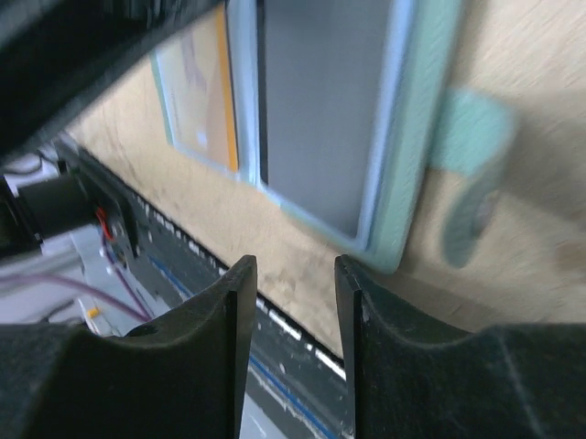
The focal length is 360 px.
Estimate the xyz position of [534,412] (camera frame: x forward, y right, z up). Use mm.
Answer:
(29, 20, -16)

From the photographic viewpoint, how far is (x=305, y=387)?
0.709 ft

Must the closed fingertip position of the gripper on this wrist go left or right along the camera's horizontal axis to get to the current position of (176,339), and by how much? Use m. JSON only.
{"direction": "left", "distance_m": 0.020}

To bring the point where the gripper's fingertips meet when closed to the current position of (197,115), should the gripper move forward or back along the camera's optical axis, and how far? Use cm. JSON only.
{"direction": "forward", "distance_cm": 2.2}

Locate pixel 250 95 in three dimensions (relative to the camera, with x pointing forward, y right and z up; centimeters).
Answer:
(13.7, -1.9, 4.9)

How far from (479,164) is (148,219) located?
0.282 meters

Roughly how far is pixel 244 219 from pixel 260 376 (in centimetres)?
12.9

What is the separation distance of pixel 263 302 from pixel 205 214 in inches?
2.65

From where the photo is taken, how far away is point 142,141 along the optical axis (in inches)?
10.28

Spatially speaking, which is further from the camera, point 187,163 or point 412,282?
point 187,163

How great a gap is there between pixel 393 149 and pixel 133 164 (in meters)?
0.254

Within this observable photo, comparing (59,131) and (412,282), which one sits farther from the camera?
(412,282)

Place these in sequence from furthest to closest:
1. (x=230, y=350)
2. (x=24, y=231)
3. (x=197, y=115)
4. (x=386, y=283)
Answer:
(x=24, y=231), (x=197, y=115), (x=386, y=283), (x=230, y=350)

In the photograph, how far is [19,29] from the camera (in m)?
0.082

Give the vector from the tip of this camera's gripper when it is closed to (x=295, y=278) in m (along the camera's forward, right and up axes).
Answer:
(0.034, -0.001, -0.012)

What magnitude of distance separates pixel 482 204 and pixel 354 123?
43 mm

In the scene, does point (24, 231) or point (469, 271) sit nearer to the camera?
point (469, 271)

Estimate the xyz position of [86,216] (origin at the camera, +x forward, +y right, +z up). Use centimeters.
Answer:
(38.1, -22.7, 0.9)

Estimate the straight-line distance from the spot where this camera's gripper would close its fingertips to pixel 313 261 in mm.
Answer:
19

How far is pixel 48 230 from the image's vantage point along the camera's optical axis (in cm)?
35.6

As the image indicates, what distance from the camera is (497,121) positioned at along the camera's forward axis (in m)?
0.088

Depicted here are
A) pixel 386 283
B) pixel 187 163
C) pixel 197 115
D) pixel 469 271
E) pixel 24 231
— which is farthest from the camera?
pixel 24 231

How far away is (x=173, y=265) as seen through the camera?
0.312m

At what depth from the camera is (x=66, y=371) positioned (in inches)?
1.30

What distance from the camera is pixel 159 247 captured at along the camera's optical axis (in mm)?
319

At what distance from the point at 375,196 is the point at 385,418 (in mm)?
65

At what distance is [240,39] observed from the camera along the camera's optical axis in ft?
0.419
